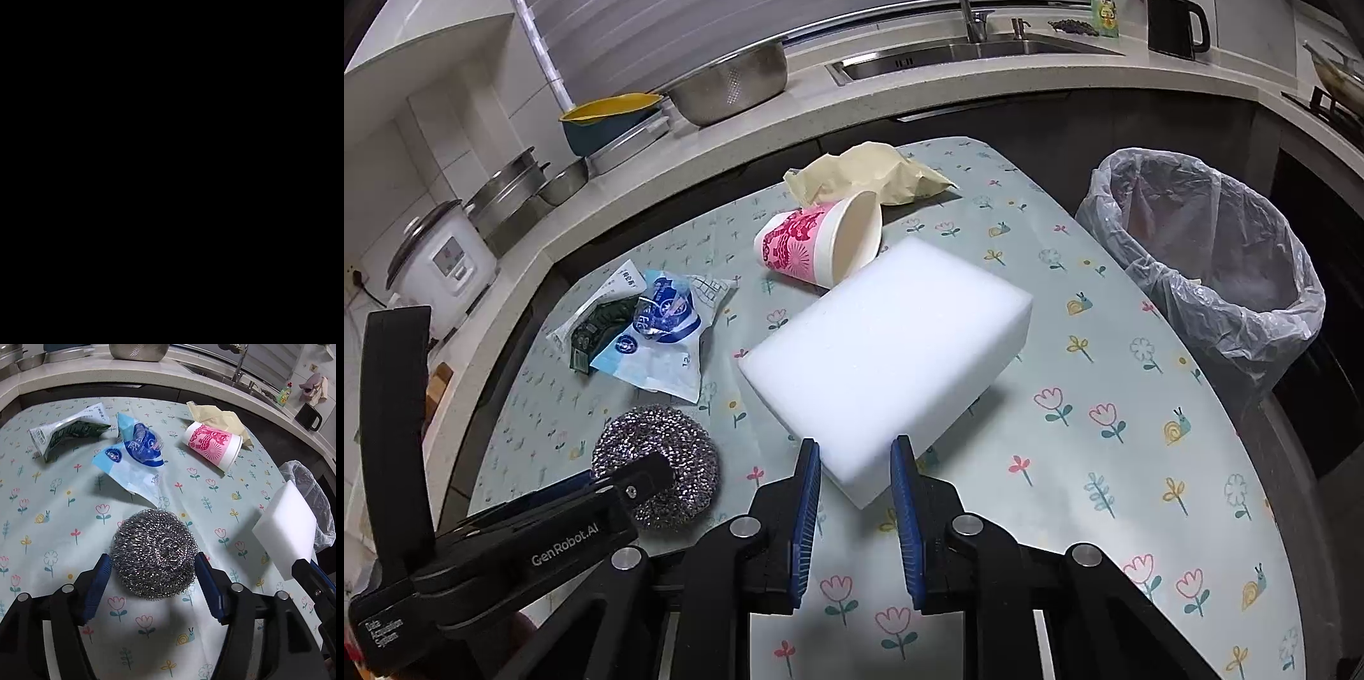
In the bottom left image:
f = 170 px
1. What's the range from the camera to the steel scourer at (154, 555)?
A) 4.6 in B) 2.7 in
A)
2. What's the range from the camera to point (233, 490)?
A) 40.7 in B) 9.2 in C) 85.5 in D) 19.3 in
B)
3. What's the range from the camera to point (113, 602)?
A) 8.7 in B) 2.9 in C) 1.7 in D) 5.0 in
D)
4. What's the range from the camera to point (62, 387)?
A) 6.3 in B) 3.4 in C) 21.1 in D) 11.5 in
D)
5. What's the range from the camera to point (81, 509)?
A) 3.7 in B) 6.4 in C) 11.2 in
B)
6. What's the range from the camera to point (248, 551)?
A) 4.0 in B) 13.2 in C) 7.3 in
C)
